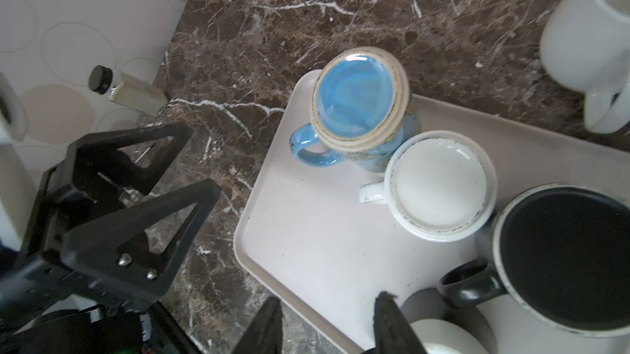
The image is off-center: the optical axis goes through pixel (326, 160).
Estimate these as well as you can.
Q: What move, in cm along the camera axes (x right, y down, z forward), would bring the gripper's fingertips exactly to the blue handle?
A: -2.1, -7.2, 13.9
Q: Report the vector from the camera to the white mug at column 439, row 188 as three numbers in cm, with axes x right, y down, z forward.
A: 8.4, 1.8, 19.5
